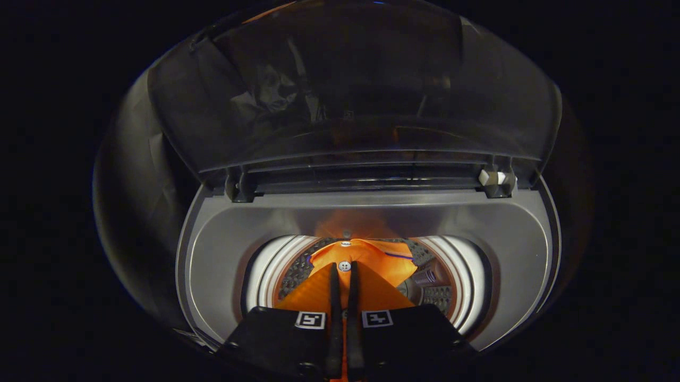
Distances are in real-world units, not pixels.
The spot at pixel (x=325, y=275) and the spot at pixel (x=359, y=258) are 39 millimetres apart.
Of the spot at pixel (x=359, y=258) and the spot at pixel (x=325, y=275), the one nearer the lens is the spot at pixel (x=325, y=275).
